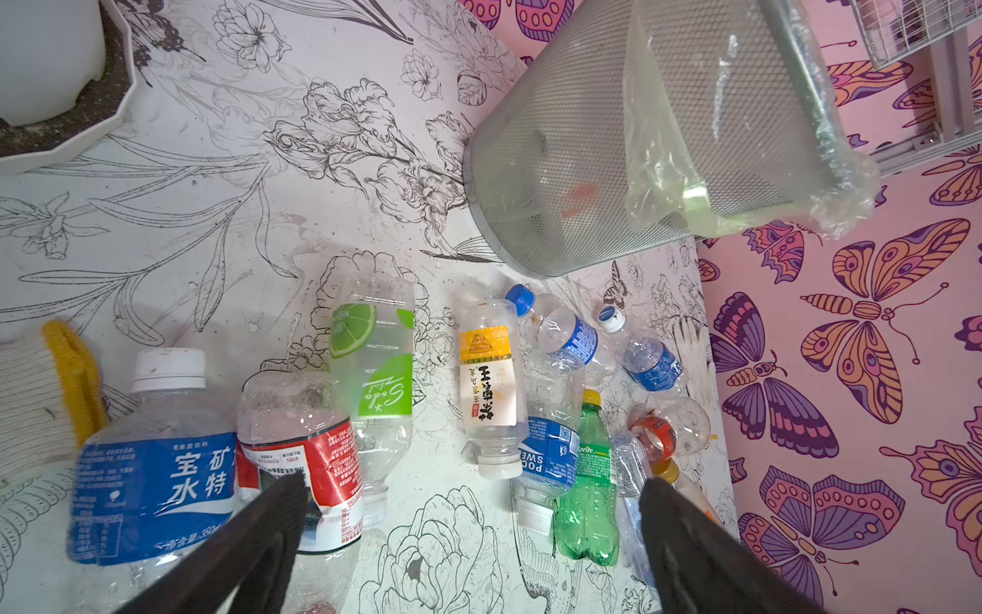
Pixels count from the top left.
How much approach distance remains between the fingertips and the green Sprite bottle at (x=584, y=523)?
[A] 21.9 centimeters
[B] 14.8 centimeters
B

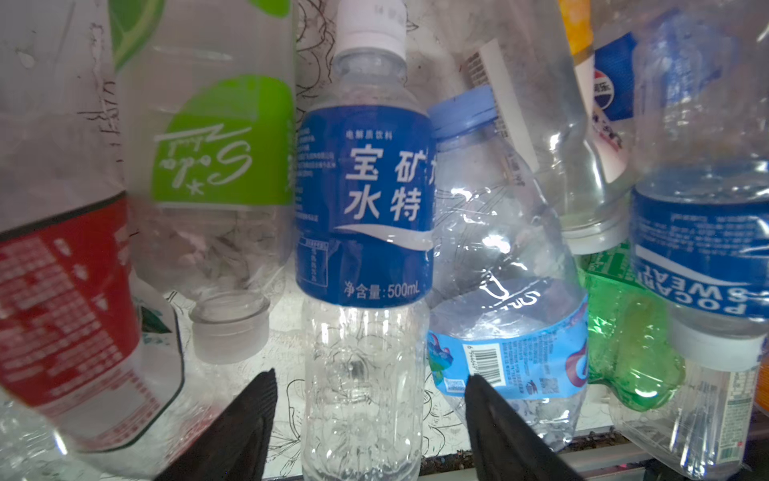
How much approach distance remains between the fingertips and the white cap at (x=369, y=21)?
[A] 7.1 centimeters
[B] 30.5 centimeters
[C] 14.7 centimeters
A

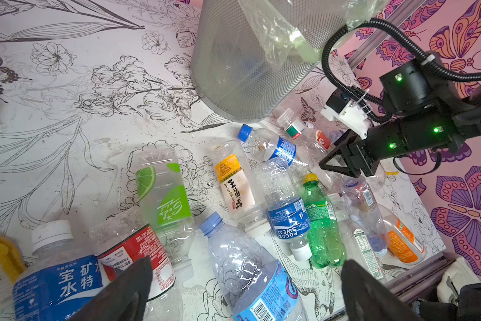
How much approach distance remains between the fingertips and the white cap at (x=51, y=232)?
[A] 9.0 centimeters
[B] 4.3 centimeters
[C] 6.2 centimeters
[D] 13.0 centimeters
A

